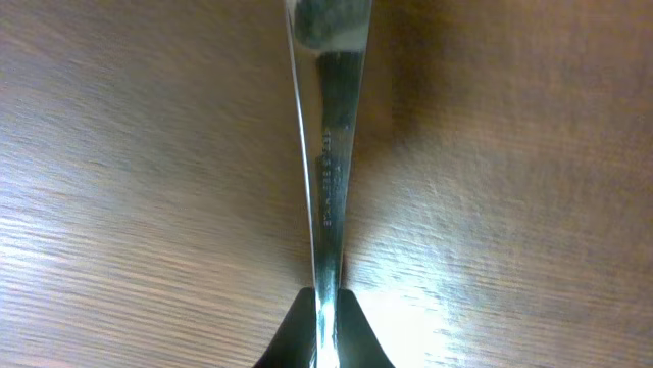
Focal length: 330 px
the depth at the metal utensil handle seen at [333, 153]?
It's roughly 8.5 cm from the lens.
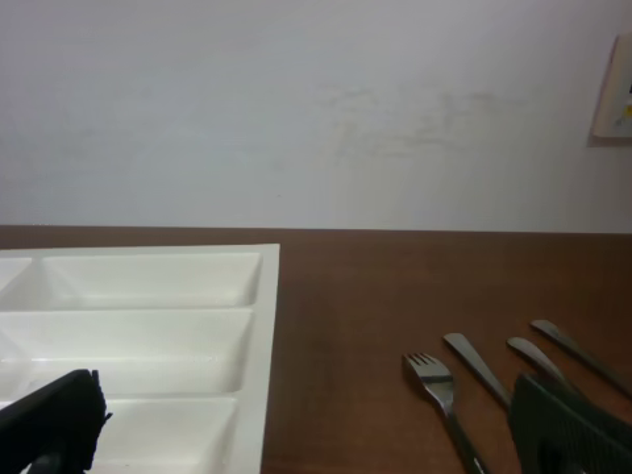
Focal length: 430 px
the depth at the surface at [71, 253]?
It's roughly 45.5 cm from the lens.
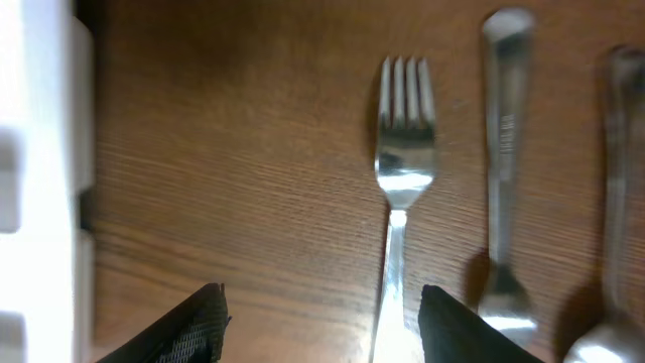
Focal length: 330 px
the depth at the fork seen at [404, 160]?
It's roughly 14.9 cm from the lens.
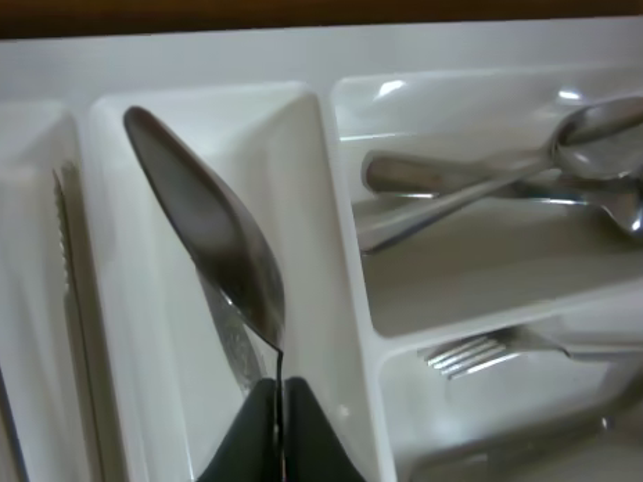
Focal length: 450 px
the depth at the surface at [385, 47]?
It's roughly 17.1 cm from the lens.
